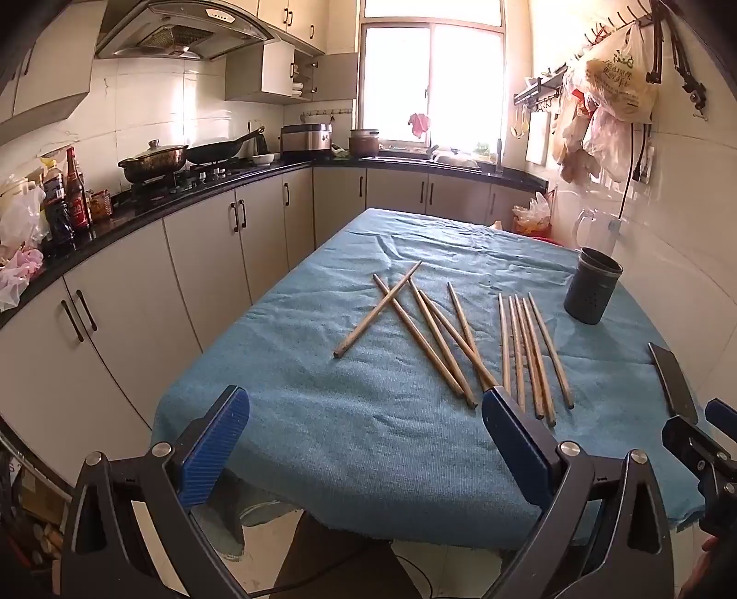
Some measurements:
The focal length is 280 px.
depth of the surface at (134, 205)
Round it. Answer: Around 73 cm.
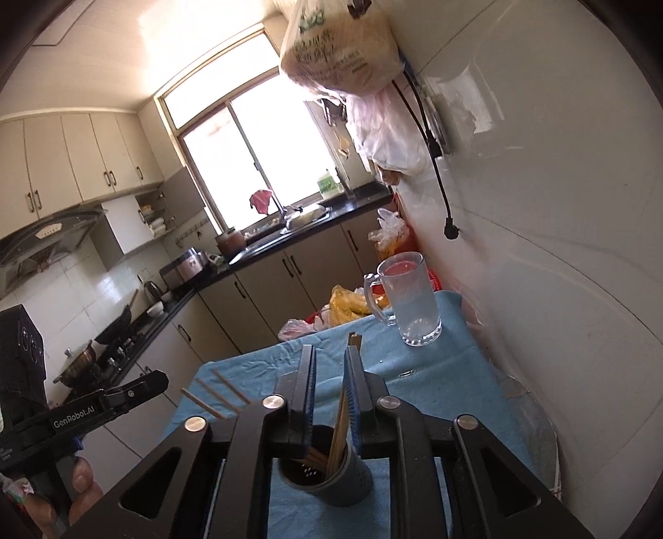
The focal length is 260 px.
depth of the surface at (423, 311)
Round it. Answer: Around 40 cm.
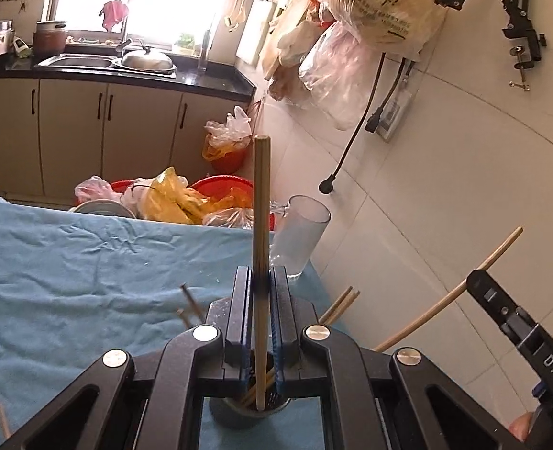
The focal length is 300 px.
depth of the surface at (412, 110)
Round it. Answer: Around 52 cm.
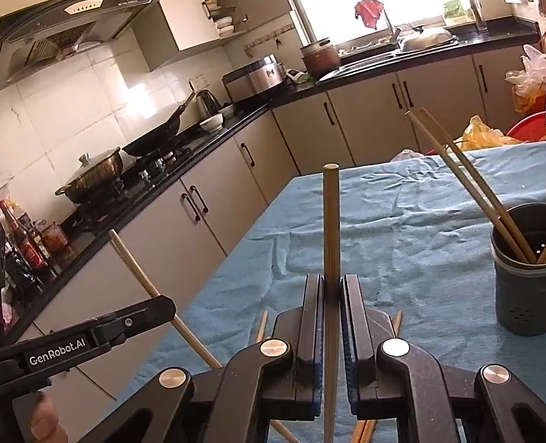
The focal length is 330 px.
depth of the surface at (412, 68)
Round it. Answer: Around 124 cm.
